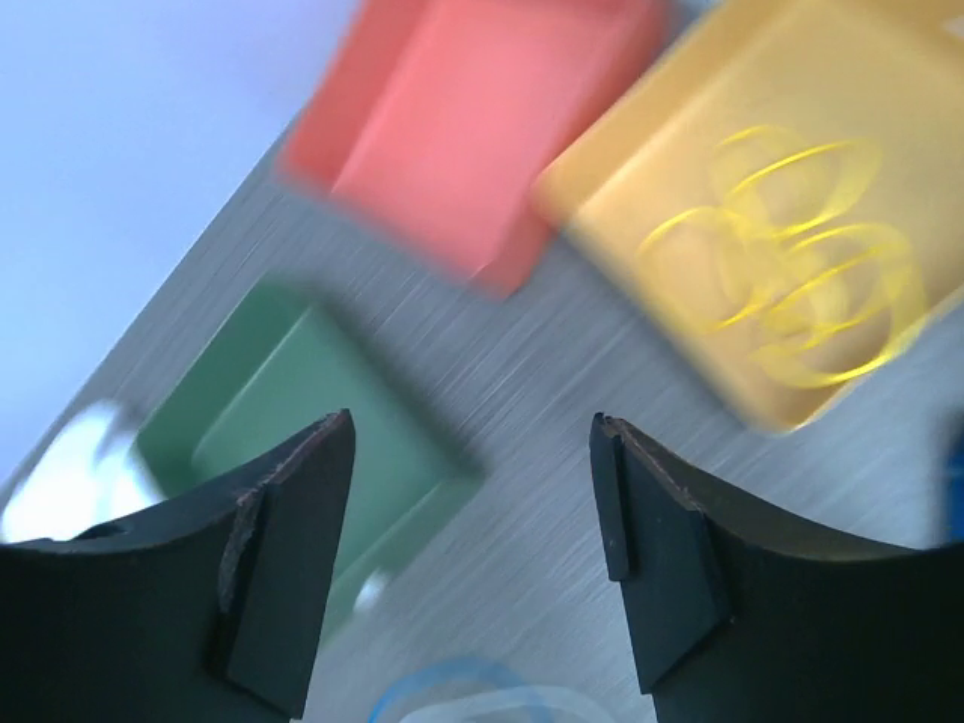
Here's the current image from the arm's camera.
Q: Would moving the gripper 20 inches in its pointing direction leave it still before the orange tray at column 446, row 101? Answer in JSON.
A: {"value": false}
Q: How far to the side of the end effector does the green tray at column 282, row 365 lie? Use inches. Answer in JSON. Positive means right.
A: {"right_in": -6.1}
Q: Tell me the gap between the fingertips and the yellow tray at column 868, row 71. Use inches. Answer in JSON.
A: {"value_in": 12.5}
